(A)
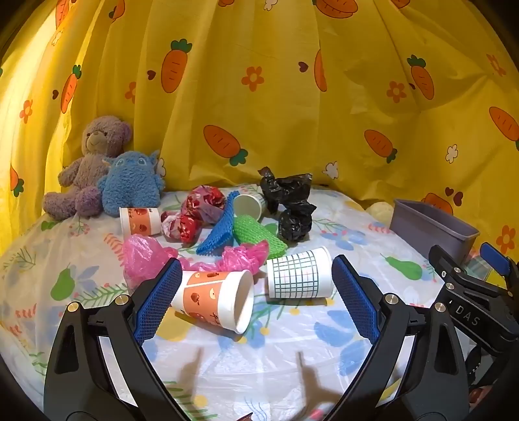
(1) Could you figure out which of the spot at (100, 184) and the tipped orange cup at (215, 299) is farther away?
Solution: The farther one is the spot at (100, 184).
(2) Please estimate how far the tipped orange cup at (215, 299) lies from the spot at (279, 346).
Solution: Close to 0.09 m.
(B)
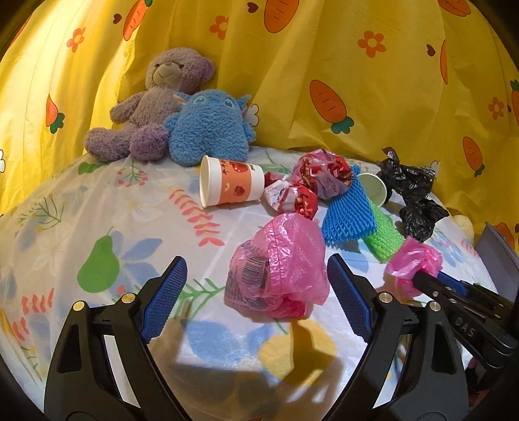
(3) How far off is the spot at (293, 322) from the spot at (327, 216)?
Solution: About 0.17 m apart.
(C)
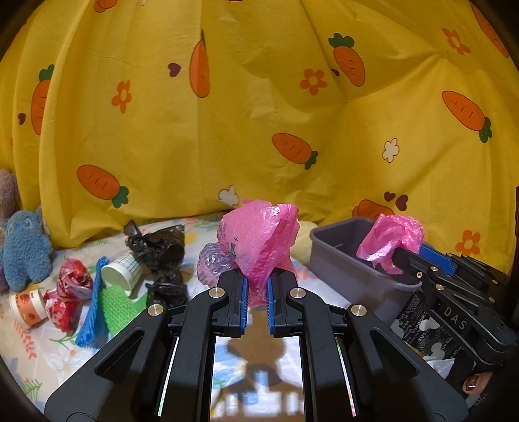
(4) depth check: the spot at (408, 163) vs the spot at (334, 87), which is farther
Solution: The spot at (334, 87), it's more distant.
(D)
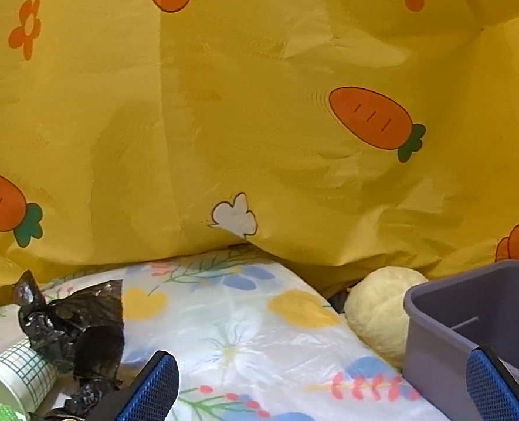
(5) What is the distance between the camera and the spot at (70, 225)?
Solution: 0.43 m or so.
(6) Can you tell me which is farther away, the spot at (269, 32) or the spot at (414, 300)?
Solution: The spot at (269, 32) is deeper.
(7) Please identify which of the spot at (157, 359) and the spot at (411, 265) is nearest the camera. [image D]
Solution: The spot at (157, 359) sits closer.
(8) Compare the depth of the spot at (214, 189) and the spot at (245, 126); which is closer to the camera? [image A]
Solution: That's the spot at (214, 189).
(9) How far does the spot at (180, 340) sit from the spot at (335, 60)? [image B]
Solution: About 0.61 m.
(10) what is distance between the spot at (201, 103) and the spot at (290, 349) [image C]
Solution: Estimated: 0.45 m.
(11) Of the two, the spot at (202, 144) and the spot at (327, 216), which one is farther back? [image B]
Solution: the spot at (202, 144)
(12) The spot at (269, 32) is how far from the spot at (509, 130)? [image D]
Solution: It comes to 0.38 m.
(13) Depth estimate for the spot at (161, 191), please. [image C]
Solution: The camera is 0.44 m from the spot at (161, 191).
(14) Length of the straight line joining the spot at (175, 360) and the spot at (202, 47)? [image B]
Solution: About 0.66 m apart.
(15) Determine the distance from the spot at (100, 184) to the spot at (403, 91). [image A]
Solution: The distance is about 1.02 m.
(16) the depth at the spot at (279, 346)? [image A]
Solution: 0.18 m, roughly.
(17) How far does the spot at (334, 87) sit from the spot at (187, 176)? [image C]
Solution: About 0.50 m, straight-line.
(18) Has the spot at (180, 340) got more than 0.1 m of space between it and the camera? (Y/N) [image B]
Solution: Y
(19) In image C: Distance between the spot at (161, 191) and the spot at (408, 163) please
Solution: Roughly 0.65 m.
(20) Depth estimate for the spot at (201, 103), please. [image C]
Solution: The spot at (201, 103) sits about 0.35 m away.
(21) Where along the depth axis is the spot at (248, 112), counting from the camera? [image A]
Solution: The spot at (248, 112) sits about 0.57 m away.
